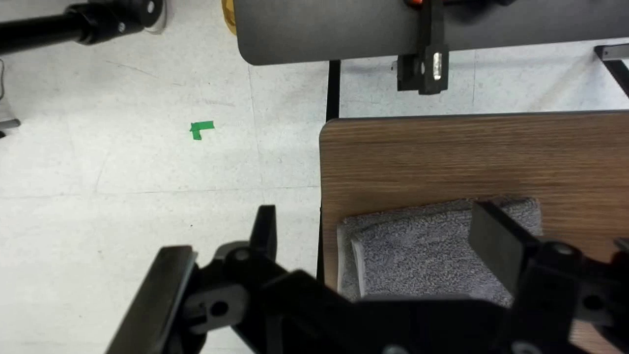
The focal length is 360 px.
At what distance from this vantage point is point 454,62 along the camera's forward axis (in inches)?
37.39

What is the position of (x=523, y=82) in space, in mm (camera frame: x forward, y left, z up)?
(942, -543, 250)

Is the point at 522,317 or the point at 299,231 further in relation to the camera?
the point at 299,231

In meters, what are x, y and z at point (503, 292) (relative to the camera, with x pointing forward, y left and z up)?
(0.318, -0.166, -0.101)

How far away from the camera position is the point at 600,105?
0.935 m

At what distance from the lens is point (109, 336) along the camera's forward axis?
142.1 centimetres

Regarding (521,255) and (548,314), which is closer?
(548,314)

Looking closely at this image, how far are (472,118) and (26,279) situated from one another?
1.688 m

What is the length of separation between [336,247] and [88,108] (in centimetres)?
109.5

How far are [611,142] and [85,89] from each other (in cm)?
127.5

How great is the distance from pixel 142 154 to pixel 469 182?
108.4 cm

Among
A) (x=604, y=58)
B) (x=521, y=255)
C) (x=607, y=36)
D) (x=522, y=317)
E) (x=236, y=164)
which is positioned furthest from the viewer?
(x=236, y=164)

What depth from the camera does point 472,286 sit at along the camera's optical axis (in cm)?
32.2

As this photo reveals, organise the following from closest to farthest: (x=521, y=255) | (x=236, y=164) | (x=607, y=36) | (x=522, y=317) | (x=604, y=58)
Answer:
(x=522, y=317), (x=521, y=255), (x=607, y=36), (x=604, y=58), (x=236, y=164)

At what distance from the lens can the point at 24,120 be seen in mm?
1168

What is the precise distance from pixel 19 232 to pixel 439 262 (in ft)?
5.079

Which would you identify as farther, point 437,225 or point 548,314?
point 437,225

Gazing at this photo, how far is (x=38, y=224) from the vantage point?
129.2cm

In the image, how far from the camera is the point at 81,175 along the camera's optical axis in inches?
47.63

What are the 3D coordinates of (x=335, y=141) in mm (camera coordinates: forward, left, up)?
(338, -18, 34)

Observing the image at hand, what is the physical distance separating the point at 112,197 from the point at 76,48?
0.474 metres

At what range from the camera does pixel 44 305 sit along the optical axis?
55.41 inches

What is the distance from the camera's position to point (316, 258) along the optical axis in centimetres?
119.1
